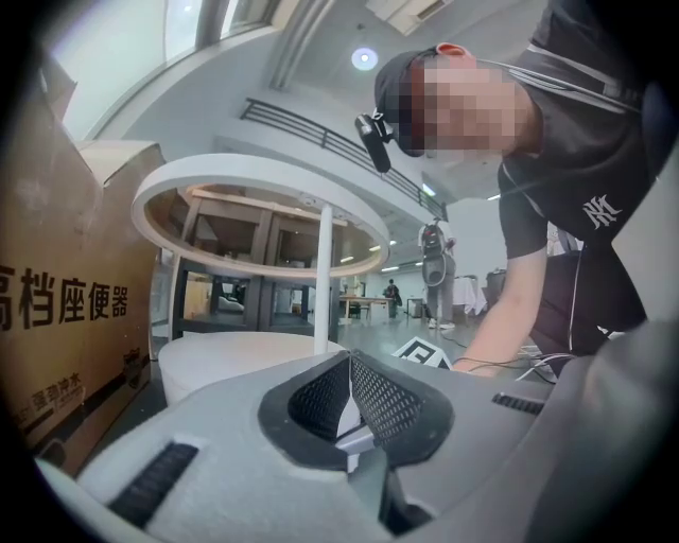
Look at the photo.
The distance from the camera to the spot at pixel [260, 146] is 1.85m.
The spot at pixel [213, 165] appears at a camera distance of 0.10m.
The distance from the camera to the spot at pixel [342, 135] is 2.93m.
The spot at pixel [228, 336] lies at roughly 0.42m from the camera.
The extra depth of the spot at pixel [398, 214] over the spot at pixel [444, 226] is 1.64m.
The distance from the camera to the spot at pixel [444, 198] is 5.49m.
